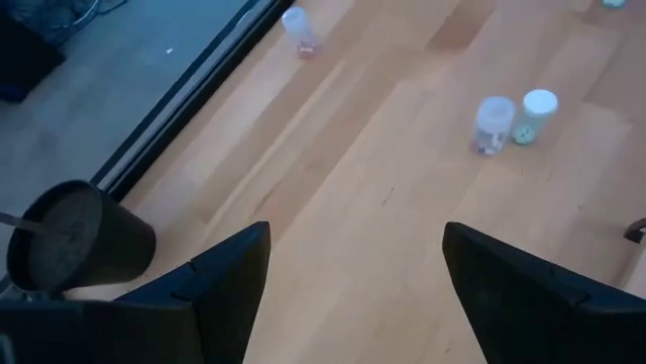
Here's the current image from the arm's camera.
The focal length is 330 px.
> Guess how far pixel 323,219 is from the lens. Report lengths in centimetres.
37.5 centimetres or so.
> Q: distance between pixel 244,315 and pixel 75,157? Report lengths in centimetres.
My estimate is 224.8 centimetres.
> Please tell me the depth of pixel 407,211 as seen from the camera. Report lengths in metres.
Depth: 0.352 metres.
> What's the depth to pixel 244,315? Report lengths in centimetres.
I'd say 8.5 centimetres.
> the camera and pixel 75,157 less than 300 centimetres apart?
yes
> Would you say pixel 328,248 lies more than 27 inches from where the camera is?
no
